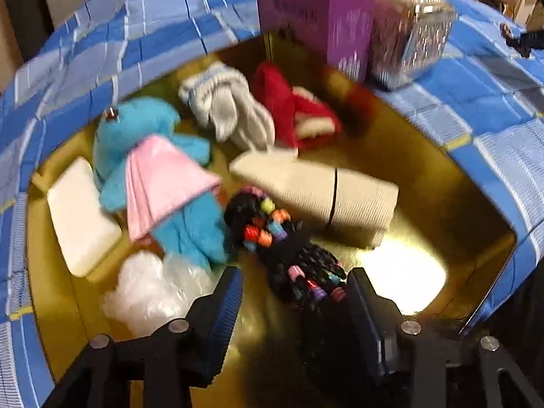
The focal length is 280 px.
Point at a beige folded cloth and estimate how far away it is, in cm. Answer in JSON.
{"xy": [323, 193], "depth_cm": 16.0}
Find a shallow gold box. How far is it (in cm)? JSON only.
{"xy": [408, 278], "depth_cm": 16.6}
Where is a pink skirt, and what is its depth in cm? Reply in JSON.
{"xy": [152, 166], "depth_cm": 16.6}
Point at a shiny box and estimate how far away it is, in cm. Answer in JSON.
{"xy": [412, 32], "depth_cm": 19.7}
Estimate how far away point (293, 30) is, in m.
0.21
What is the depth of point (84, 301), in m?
0.16
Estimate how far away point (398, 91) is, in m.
0.26
